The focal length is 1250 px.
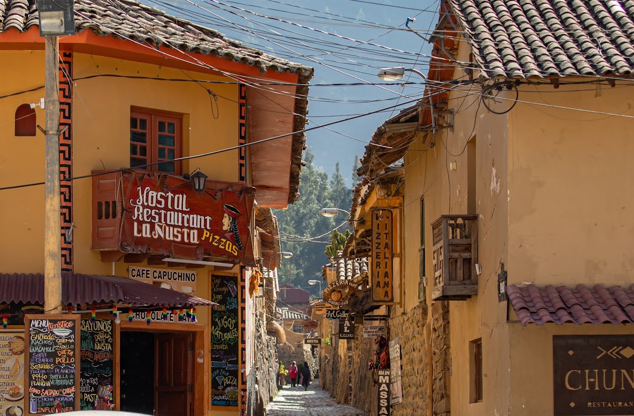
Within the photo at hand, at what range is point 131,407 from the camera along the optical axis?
68.8 feet

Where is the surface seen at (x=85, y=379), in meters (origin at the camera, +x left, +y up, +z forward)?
(3.28, -2.43, 17.50)

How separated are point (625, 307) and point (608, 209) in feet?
5.36

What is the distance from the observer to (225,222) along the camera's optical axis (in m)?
19.0

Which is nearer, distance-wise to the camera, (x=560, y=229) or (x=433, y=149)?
(x=560, y=229)

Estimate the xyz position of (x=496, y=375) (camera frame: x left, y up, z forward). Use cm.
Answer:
(-272, -254, 1923)

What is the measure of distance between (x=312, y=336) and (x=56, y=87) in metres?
59.1

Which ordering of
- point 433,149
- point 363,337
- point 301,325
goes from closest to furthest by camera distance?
point 433,149, point 363,337, point 301,325

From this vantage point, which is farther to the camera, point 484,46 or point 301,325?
point 301,325

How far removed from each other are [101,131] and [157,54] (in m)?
1.48

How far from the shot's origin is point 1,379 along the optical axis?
17111mm

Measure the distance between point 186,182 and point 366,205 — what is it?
15682 mm

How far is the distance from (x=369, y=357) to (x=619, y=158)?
840 inches

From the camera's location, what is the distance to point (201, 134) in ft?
63.6

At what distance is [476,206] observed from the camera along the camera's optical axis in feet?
69.5

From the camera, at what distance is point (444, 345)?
24.2 metres

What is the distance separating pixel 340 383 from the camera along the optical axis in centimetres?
5499

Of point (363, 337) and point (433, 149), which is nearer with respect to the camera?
point (433, 149)

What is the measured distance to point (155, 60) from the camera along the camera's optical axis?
1871 cm

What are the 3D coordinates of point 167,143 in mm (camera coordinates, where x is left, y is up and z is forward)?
(2306, 1002, 19199)

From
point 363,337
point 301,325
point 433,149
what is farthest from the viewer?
point 301,325

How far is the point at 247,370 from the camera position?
73.7ft

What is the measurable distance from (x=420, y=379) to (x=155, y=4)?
1021 cm
